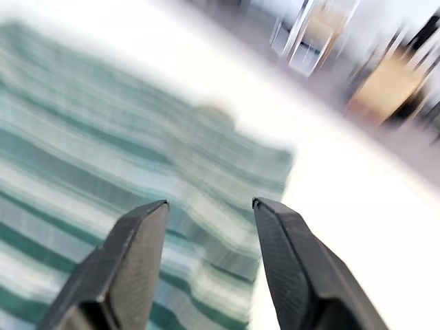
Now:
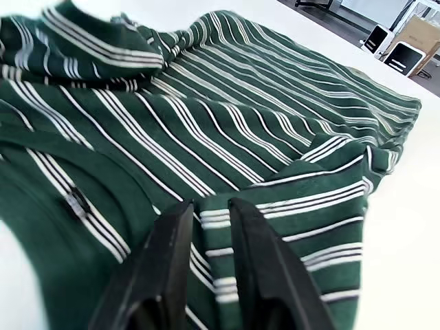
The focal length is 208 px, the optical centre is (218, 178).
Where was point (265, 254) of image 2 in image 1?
on the gripper
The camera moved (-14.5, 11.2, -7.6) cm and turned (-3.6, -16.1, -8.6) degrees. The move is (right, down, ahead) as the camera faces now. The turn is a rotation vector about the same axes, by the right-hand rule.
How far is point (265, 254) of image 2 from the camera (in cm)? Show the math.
Match in image 1: it moves with the camera, so can't triangulate
Depth ≈ 6.3 cm
